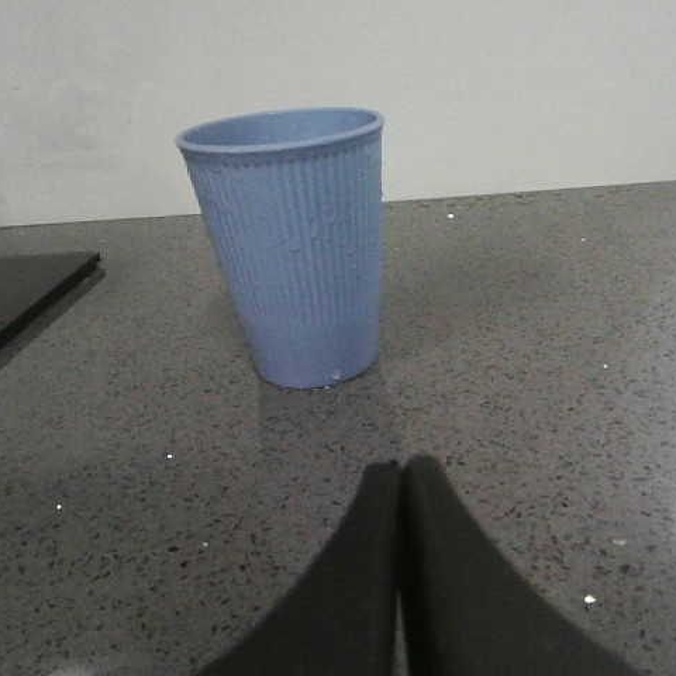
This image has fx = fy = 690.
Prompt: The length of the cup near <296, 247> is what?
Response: 12 cm

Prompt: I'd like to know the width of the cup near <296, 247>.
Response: 7 cm

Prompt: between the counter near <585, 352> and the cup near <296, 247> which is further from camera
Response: the counter

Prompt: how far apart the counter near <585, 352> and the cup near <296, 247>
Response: 14 cm

